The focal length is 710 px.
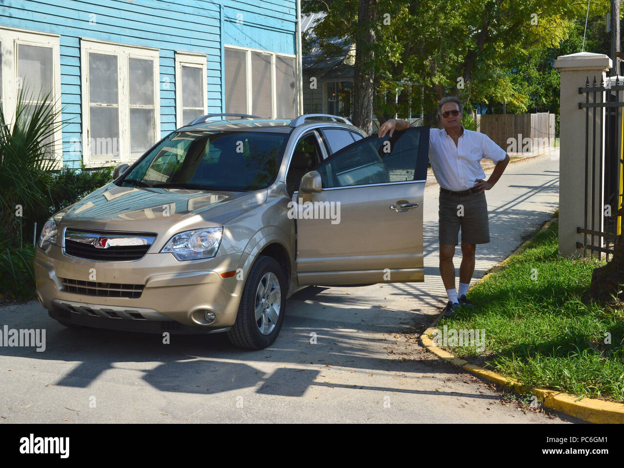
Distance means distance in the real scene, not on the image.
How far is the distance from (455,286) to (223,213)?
287 cm

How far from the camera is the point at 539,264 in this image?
27.0 feet

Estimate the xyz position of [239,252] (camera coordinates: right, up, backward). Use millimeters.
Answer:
(-562, -147, -5545)

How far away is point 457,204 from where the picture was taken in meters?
6.73

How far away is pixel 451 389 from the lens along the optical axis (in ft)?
16.8

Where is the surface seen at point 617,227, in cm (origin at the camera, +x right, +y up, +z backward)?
(394, 9, -918)

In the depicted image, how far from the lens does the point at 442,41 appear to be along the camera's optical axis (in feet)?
75.1

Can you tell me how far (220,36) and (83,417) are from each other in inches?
476

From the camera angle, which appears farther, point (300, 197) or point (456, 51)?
point (456, 51)

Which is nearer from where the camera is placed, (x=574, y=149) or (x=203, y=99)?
(x=574, y=149)

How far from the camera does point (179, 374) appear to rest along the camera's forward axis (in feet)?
17.4

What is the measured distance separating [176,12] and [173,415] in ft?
36.5

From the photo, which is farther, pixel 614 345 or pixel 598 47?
pixel 598 47

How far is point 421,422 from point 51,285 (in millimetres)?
3076

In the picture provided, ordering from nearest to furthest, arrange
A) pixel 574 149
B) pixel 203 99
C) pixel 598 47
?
pixel 574 149 < pixel 203 99 < pixel 598 47

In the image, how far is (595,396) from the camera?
4702 millimetres

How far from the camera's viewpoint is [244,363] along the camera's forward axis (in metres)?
5.58

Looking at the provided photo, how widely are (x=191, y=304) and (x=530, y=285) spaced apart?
12.0 feet

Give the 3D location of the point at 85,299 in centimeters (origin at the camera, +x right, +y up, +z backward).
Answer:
(-173, -50, -546)

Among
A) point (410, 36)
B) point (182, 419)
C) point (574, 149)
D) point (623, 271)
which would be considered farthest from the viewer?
point (410, 36)

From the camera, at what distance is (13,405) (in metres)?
4.67

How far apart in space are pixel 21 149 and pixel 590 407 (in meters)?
6.66

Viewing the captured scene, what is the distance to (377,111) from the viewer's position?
925 inches
